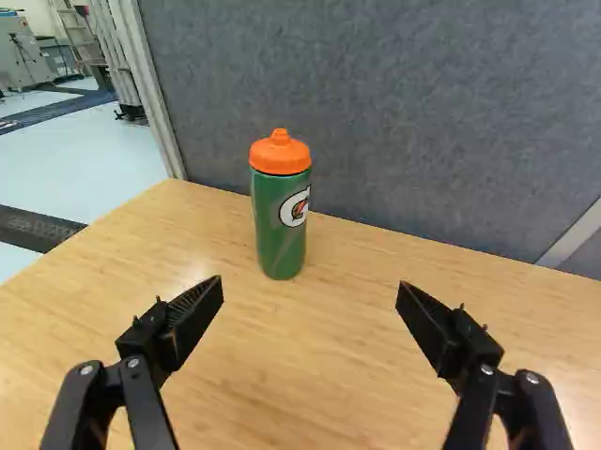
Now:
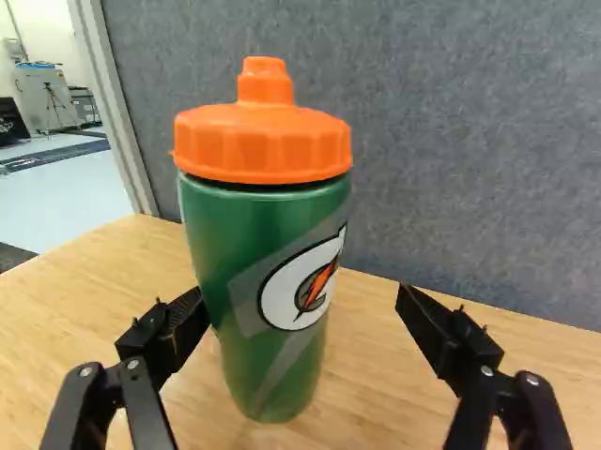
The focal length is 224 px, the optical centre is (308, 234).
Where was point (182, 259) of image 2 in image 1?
[215, 209]
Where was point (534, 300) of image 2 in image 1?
[436, 231]
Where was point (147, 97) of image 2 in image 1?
[180, 93]
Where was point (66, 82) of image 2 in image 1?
[32, 31]
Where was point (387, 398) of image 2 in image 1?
[337, 273]
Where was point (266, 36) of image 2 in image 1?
[268, 61]
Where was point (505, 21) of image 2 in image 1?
[408, 65]
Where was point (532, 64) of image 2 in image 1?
[424, 90]
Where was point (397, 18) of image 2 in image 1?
[348, 58]
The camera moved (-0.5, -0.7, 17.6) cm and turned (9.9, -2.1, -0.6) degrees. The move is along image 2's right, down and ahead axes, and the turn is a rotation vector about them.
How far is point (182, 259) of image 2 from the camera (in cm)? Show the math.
Match in image 1: (215, 209)
Lens distortion: small
Corrected for the turn = (215, 209) rotated by (-9.9, 2.1, 0.6) degrees = (225, 247)
Shift in x = 225 - 182 = 43 px
Pixels from centre = 225 - 308 = -83 px
Depth = (focal length * move right - pixels from centre * move ahead) / shift = (224 * (-0.5) - (-83) * 17.6) / 43 = (-112 - (-1460.8)) / 43 = 1348.8 / 43 = 31.4 cm
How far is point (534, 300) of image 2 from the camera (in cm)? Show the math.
Match in image 1: (436, 231)
Lens distortion: too large to triangulate
Estimated depth ≈ 28.5 cm
